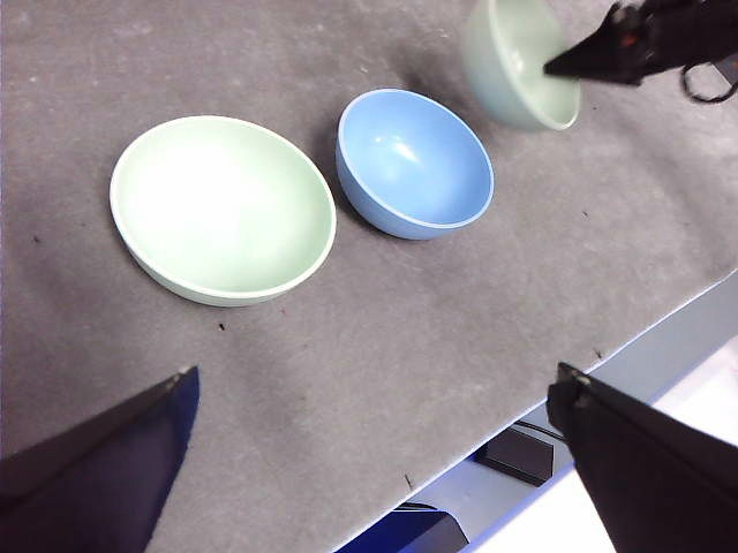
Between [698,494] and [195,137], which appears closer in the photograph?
[698,494]

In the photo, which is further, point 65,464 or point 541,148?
point 541,148

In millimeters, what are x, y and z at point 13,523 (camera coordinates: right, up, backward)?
(-38, -26, -54)

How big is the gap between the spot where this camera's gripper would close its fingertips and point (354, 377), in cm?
24.2

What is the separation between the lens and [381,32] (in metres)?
0.574

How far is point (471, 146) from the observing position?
0.458 m

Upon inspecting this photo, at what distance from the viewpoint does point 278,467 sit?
32.3 centimetres

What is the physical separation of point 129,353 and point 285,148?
17.2cm

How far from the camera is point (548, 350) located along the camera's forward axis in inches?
17.71

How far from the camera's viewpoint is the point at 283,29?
516 millimetres

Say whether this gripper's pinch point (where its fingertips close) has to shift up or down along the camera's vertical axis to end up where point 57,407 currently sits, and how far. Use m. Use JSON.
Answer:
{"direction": "down", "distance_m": 0.046}

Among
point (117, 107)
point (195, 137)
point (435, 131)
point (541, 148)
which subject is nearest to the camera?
point (195, 137)

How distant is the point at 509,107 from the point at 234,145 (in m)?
0.235

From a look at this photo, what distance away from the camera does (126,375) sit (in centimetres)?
31.4

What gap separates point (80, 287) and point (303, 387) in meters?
0.154

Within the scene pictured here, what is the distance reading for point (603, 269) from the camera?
52.8 centimetres

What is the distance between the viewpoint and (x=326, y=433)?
344 mm

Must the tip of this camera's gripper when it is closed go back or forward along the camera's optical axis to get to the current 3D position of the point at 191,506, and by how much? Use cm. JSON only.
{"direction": "back", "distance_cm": 3.8}

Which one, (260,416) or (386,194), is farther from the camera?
(386,194)

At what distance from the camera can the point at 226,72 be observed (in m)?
0.461

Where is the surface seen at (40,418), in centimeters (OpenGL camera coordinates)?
(-18.4, -7.7, -28.7)

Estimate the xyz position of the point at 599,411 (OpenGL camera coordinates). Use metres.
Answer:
(0.039, -0.024, -0.094)

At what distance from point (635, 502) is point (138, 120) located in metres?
0.422

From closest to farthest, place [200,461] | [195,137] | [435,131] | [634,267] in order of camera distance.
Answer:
[200,461] → [195,137] → [435,131] → [634,267]

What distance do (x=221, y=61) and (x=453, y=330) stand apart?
30.9 cm

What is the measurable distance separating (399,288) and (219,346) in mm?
149

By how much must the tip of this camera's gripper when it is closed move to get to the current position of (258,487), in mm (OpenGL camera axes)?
(-71, -99, -180)
